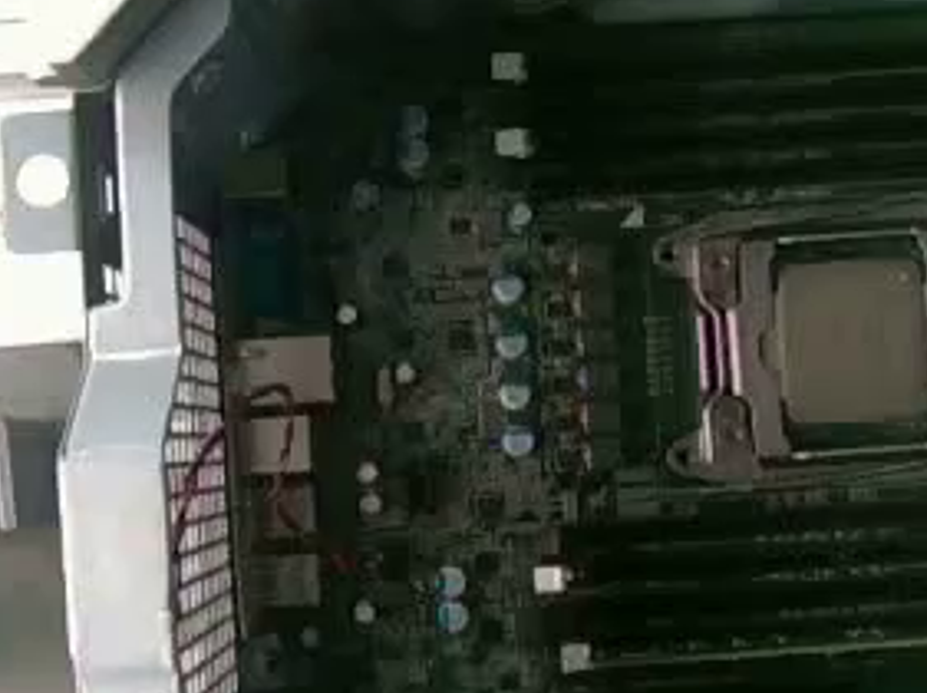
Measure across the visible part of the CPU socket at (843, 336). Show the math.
Actual span ≈ 6.9 cm
Edge pixels: (833, 210), (854, 463)
Apparent span = sqrt((854 - 833)^2 + (463 - 210)^2) = 254 px
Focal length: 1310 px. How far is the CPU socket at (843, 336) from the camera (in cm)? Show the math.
Distance from the camera = focal length * actual span / apparent span = 1310 * 6.9 / 254 = 35.6 cm
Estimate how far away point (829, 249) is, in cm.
35.7
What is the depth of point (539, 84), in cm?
35.7
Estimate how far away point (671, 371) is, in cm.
35.8
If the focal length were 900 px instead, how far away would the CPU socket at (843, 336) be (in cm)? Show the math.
Distance from the camera = focal length * actual span / apparent span = 900 * 6.9 / 254 = 24.4 cm
